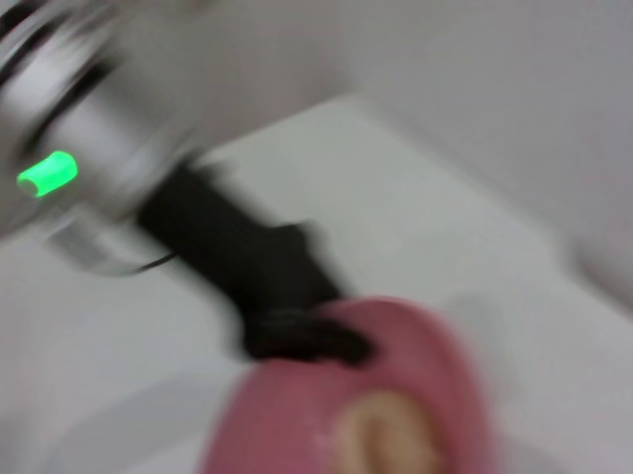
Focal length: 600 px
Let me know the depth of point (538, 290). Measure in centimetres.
Point (538, 290) sits about 50.8cm away.
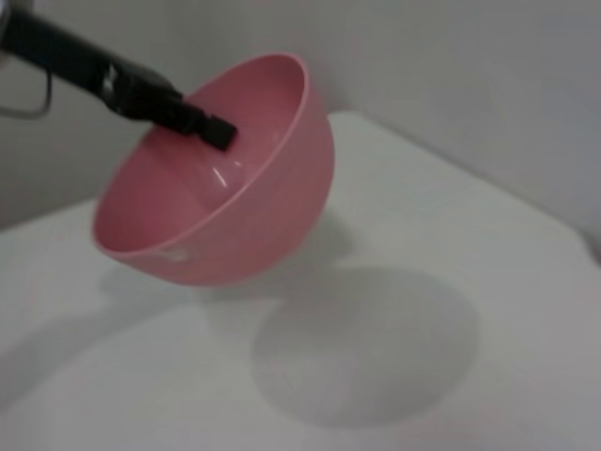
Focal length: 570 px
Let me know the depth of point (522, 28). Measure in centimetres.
Point (522, 28) sits about 43.9cm away.
